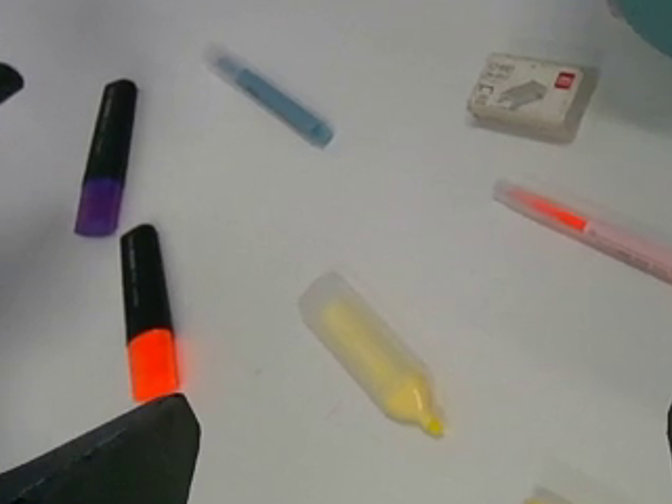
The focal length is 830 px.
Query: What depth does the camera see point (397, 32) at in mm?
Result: 454 mm.
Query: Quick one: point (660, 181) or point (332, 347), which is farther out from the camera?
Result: Point (332, 347).
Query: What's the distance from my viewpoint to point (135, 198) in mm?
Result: 527 mm.
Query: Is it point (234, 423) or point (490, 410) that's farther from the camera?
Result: Point (234, 423).
